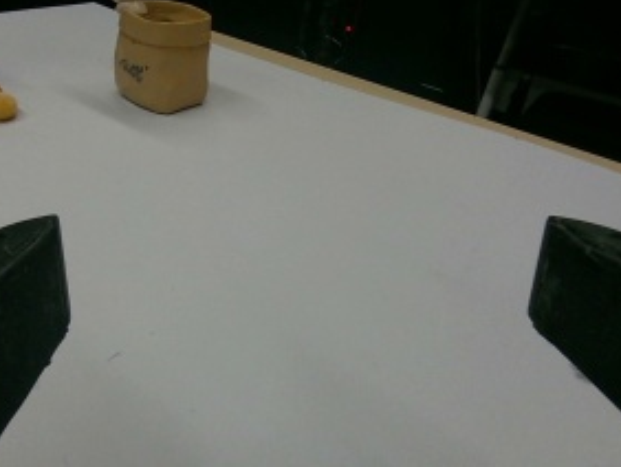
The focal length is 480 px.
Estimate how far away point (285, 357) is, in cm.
20.7
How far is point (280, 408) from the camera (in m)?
0.19
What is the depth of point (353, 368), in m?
0.21
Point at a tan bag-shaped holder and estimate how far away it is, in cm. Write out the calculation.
Location: (161, 51)
Edge pixels: (115, 54), (207, 59)
Size in pixels = sqrt((207 - 115)^2 + (59 - 54)^2) = 92 px
True size: about 7.8 cm
Distance from the camera = focal length * true size / size in pixels = 480 * 7.8 / 92 = 40.7 cm
